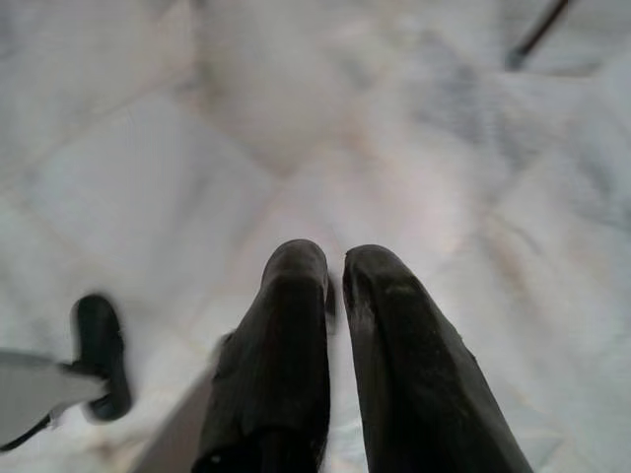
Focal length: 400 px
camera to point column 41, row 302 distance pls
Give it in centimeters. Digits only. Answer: 63.0
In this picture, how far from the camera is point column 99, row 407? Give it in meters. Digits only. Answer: 0.595
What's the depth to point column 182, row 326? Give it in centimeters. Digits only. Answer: 62.4
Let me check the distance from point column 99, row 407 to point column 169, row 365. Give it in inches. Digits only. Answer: 4.5
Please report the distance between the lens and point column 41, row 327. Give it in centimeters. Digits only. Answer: 63.0
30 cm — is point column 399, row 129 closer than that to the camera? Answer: No.
